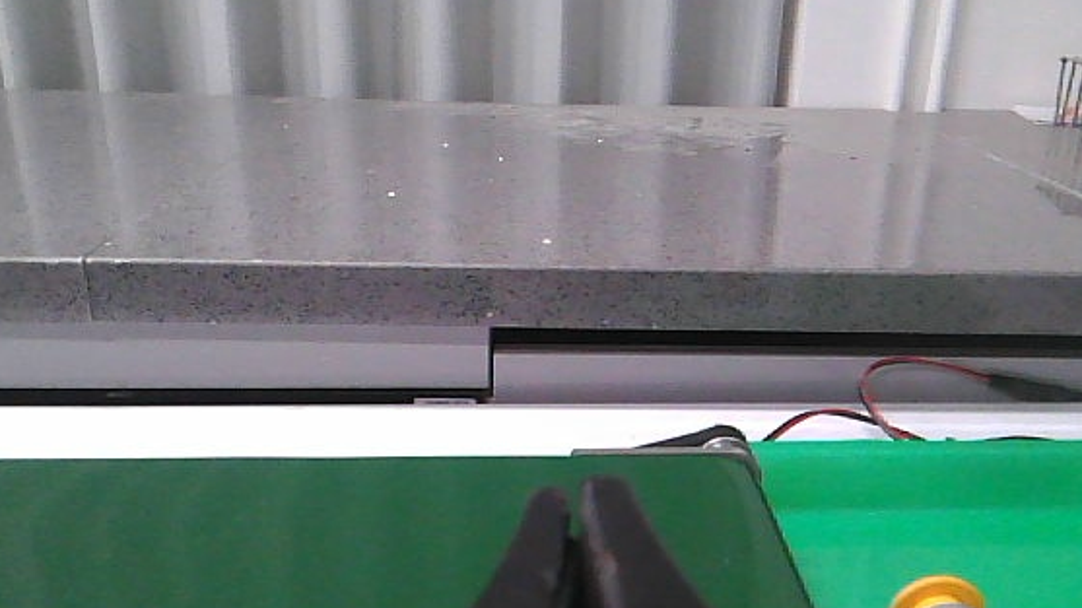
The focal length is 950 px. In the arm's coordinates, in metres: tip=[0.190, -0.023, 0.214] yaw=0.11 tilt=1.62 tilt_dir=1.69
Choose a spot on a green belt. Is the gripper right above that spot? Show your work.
Green belt: pixel (304, 599)
Spot straight below the gripper: below the picture
Gap right in the picture ≈ -0.089 m
Gap up in the picture ≈ 0.168 m
Picture right, in the arm's axes = (cos(yaw), sin(yaw)) = (cos(0.11), sin(0.11)) = (0.994, 0.110)
Picture up, in the arm's axes = (-sin(yaw), cos(yaw)) = (-0.110, 0.994)
Move = gap right · picture right + gap up · picture up = -0.089 · (0.994, 0.110) + 0.168 · (-0.110, 0.994) = (-0.107, 0.157) m
New position = tip + move = (0.190, -0.023) + (-0.107, 0.157) = (0.083, 0.134) m
Length of the move = √((-0.107)² + 0.157²) = 0.190 m
Lined up (within 0.02 m)? 0.190 ≥ 0.02, so no
